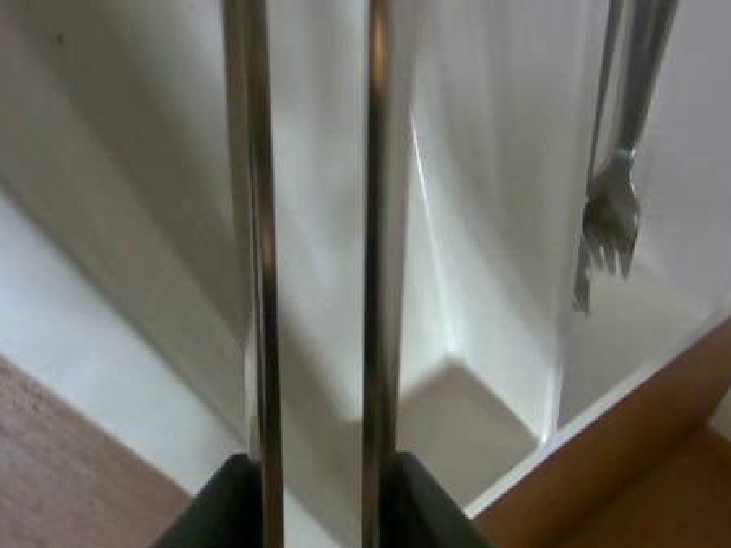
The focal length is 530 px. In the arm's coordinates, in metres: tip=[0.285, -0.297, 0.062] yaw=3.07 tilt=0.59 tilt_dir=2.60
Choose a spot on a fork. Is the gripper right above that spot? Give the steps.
Fork: at (611, 208)
Where the gripper would land: (188, 269)
Offset right in the picture ≈ 0.171 m
Offset up in the picture ≈ -0.025 m (measured parallel to the ground, though from here the point appears above the landing spot)
Picture right, in the arm's axes = (cos(yaw), sin(yaw)) = (cos(3.07), sin(3.07)) = (-0.997, 0.072)
Picture up, in the arm's axes = (-sin(yaw), cos(yaw)) = (-0.072, -0.997)
Move = offset right × picture right + offset up × picture up = 0.171 × (-0.997, 0.072) + (-0.025) × (-0.072, -0.997) = (-0.169, 0.037) m
Target = tip + move = (0.285, -0.297) + (-0.169, 0.037) = (0.116, -0.260) m
Length of the move = √((-0.169)² + 0.037²) = 0.173 m
Lined up (within 0.02 m)? 0.173 ≥ 0.02, so no
